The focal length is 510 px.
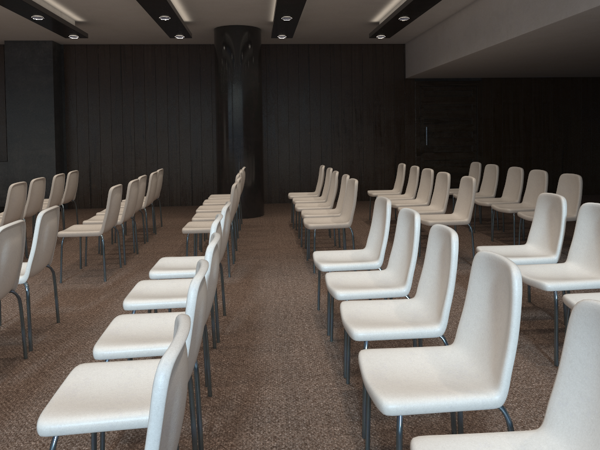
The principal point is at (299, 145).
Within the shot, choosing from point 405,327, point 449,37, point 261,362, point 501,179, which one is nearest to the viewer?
point 405,327

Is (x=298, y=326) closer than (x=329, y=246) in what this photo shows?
Yes

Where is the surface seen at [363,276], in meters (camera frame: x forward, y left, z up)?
(3.27, -0.40, -0.83)

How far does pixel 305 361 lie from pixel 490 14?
5.19m

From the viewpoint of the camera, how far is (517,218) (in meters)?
8.04

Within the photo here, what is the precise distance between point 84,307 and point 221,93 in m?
4.82

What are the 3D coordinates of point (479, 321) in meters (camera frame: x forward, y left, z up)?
(2.07, -0.72, -0.71)

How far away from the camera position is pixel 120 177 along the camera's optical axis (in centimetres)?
994

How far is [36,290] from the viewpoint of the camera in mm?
4626

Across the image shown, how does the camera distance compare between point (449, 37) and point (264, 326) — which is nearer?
point (264, 326)

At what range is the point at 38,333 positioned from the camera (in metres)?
3.61

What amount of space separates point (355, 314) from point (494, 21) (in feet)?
16.6

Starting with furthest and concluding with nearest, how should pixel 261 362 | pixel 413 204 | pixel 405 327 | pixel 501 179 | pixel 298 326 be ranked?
pixel 501 179, pixel 413 204, pixel 298 326, pixel 261 362, pixel 405 327

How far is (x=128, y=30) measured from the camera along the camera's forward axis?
858 centimetres

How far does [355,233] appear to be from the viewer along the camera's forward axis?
7029 millimetres

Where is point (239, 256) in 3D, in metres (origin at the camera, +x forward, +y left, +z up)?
(5.79, 0.68, -1.25)

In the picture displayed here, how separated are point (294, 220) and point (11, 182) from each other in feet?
17.5

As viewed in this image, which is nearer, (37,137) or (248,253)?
(248,253)

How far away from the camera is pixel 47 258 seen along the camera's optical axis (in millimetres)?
3542

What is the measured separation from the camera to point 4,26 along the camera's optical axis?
320 inches

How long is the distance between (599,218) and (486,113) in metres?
7.56

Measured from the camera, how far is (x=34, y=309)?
4122mm

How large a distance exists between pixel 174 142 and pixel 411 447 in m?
9.01
